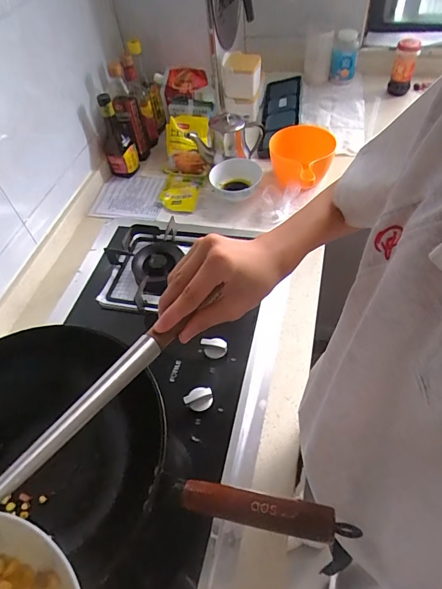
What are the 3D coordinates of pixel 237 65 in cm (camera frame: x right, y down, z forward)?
(4.4, -60.8, 104.6)

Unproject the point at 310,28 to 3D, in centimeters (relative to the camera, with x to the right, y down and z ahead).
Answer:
(28.6, -84.6, 125.5)

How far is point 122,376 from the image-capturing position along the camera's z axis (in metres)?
0.313

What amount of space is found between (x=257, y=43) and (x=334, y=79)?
0.288m

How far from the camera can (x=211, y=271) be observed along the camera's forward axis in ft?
1.095

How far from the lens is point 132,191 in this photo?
101.1cm

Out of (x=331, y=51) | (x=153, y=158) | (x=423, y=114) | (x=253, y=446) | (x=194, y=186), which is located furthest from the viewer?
(x=331, y=51)

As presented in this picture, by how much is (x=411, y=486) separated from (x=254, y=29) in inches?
50.38

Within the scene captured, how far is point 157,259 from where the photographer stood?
0.800m

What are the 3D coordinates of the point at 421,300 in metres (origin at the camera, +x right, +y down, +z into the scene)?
(0.139, 0.004, 0.275)

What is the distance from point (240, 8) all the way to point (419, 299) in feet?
3.934

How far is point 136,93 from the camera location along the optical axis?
3.317ft

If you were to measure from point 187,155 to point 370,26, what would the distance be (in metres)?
0.836

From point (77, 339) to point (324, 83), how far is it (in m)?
1.208

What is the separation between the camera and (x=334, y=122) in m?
1.134

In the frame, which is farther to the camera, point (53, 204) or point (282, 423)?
point (53, 204)

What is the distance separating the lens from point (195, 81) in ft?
3.243

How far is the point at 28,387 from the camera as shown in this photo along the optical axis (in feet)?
1.769

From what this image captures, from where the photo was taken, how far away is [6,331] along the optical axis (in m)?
0.762

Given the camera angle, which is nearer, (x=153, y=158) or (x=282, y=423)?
(x=282, y=423)

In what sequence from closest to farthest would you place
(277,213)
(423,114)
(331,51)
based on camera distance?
(423,114), (277,213), (331,51)

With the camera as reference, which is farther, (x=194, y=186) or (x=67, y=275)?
(x=194, y=186)

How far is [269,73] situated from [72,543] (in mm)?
1329
